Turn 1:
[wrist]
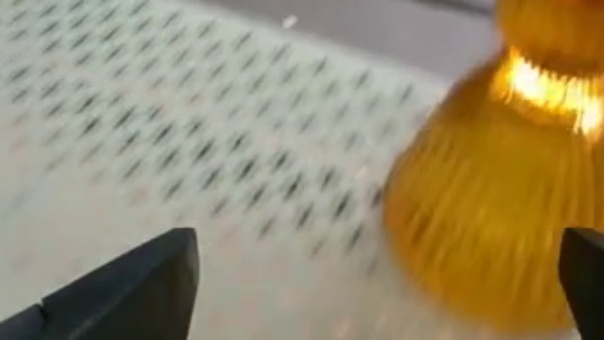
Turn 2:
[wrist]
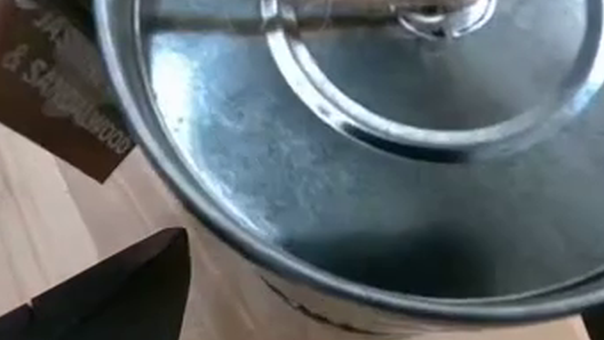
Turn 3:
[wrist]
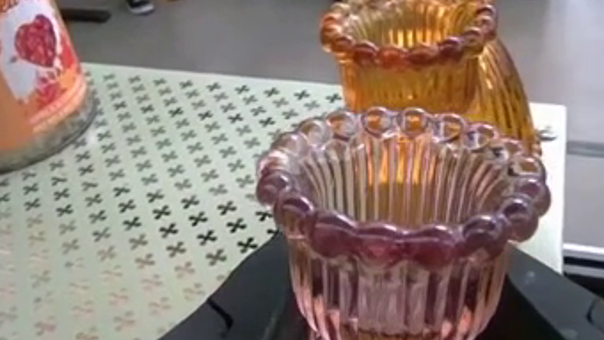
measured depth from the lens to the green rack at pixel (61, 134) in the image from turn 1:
192mm
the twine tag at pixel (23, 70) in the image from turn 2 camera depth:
80mm
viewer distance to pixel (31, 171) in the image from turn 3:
257mm
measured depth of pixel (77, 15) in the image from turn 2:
78mm
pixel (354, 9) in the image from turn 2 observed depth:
78mm
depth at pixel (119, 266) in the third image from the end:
89mm
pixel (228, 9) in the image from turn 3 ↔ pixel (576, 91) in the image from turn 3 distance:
1694mm
